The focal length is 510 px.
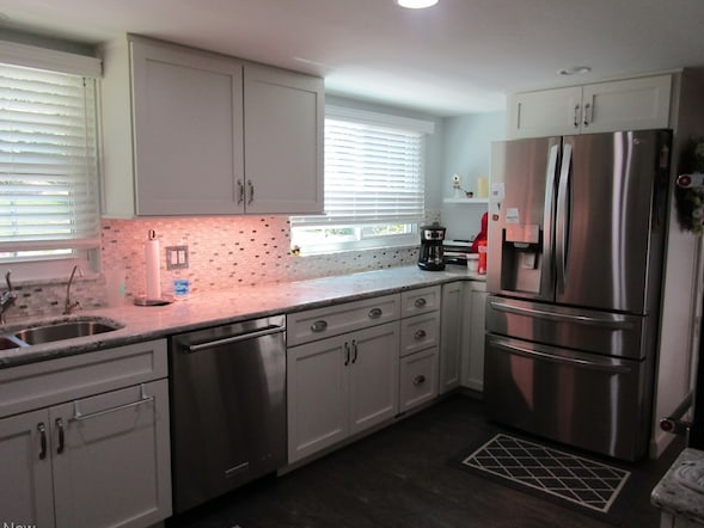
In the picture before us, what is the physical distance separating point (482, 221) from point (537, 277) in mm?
1047

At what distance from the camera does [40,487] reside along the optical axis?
181cm

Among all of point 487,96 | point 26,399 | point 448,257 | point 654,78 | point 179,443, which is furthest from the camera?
point 448,257

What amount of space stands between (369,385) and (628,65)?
2.27 meters

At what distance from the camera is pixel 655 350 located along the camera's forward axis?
9.55 ft

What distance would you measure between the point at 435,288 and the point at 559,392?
100 centimetres

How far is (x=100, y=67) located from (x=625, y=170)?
273 cm

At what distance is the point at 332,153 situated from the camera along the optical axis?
3.64 meters

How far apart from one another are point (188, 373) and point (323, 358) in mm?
815

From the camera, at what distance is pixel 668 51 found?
2471 mm

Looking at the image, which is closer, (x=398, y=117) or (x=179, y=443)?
(x=179, y=443)

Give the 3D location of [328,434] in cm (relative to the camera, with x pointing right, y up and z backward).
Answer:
(-13, -95, -287)

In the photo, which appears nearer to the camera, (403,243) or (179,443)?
(179,443)

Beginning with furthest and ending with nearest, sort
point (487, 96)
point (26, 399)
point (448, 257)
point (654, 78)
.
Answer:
point (448, 257) > point (487, 96) > point (654, 78) > point (26, 399)

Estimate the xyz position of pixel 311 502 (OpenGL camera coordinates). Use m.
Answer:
(-0.20, -1.16, -2.48)

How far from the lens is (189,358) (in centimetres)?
218

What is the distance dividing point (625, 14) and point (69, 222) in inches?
102

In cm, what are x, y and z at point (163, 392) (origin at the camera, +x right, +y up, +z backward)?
(-79, -54, -212)

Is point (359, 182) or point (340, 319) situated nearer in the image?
point (340, 319)

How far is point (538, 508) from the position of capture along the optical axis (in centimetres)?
247

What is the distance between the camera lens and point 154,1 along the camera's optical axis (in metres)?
1.89

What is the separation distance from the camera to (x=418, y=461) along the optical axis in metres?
2.89

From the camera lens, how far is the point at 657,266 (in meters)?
2.84
